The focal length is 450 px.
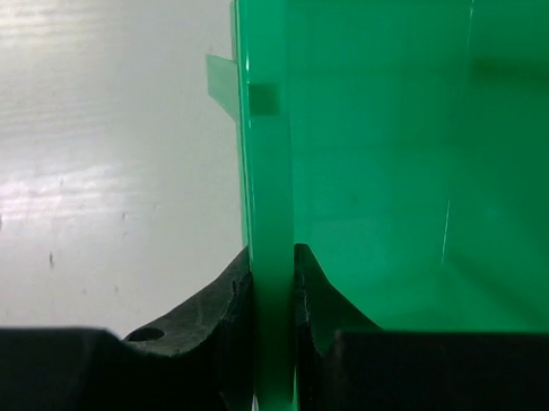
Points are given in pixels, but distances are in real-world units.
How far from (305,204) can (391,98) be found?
0.06 m

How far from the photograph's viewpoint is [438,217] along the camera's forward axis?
0.22 metres

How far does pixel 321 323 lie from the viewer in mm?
80

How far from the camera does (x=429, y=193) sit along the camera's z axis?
0.22 meters

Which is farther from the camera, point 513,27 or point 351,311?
point 513,27

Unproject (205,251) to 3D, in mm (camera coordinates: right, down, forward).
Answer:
(-44, 29, 288)

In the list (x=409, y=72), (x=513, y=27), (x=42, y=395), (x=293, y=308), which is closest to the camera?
(x=42, y=395)

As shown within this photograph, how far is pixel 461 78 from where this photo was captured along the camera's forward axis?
8.03 inches

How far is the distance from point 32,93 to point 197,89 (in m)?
0.09

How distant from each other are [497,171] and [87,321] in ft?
0.87

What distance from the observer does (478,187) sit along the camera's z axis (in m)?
0.20

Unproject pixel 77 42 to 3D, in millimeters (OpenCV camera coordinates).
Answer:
(-101, -84, 229)

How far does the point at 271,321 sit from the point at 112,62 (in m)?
0.18

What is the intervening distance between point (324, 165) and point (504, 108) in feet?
0.26

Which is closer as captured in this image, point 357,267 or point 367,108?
point 367,108

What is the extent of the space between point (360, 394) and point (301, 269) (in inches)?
3.31

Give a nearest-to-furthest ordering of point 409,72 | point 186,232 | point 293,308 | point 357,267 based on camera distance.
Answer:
point 293,308 < point 409,72 < point 357,267 < point 186,232

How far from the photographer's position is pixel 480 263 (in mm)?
201

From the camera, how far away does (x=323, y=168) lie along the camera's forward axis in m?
0.20

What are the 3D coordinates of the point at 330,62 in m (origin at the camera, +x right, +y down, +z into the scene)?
(0.024, -0.061, 0.188)

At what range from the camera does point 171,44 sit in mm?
234

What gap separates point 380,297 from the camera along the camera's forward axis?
0.23 m

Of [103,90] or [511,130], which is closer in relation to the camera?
[511,130]
